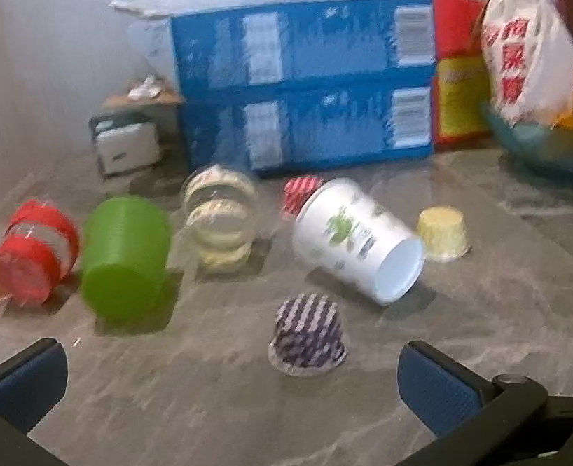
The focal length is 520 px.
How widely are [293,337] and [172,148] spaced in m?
0.494

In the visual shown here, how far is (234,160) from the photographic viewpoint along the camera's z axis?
590 millimetres

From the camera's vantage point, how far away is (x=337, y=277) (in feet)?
1.284

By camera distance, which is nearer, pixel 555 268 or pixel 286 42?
pixel 555 268

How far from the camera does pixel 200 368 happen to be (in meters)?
0.310

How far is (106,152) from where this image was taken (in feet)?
2.152

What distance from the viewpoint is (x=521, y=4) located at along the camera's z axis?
0.484 metres

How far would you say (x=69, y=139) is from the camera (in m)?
0.775

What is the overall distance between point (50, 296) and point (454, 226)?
0.329m

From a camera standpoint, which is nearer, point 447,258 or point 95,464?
point 95,464

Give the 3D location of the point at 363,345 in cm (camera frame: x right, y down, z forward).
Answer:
(4.8, 6.9, 31.7)

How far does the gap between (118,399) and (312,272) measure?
178 mm

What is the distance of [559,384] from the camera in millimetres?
260

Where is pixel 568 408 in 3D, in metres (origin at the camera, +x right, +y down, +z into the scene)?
(0.052, 0.032, 0.082)

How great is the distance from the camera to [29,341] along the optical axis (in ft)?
1.120

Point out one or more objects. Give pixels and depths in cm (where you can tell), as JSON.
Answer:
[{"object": "white printed paper cup", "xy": [356, 237], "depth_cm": 34.3}, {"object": "green cup", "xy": [123, 257], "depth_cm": 33.9}, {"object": "red-banded clear cup", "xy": [32, 257]}]

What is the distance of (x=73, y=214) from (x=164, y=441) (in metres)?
0.382
